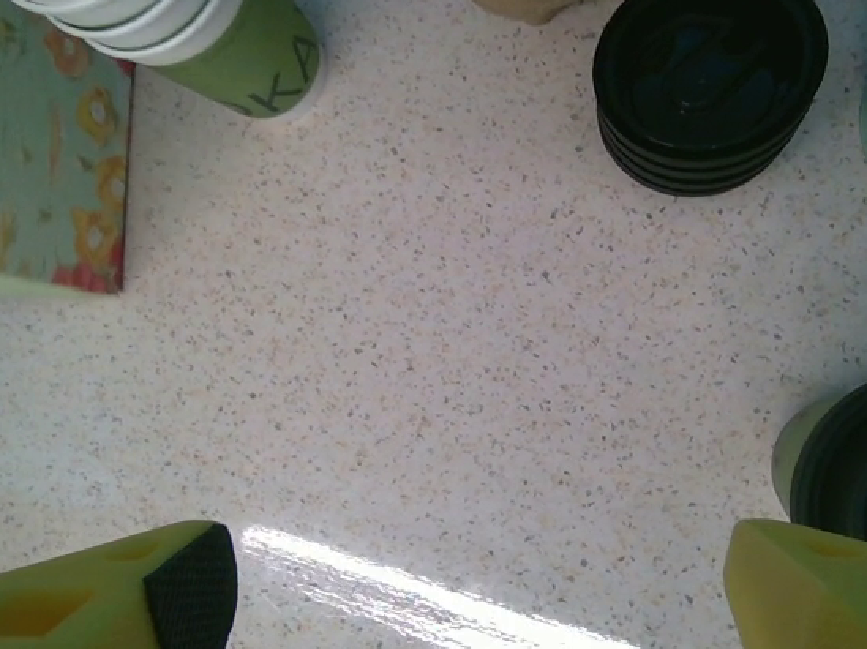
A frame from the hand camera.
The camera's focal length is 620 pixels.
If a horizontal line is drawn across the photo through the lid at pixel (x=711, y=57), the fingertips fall below it.
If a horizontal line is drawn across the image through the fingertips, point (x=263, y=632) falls below it.
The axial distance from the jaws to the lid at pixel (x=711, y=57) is 22.0 cm.
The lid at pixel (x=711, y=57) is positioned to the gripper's right.
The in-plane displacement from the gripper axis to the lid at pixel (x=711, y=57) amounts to 10.3 cm right and 5.7 cm up.
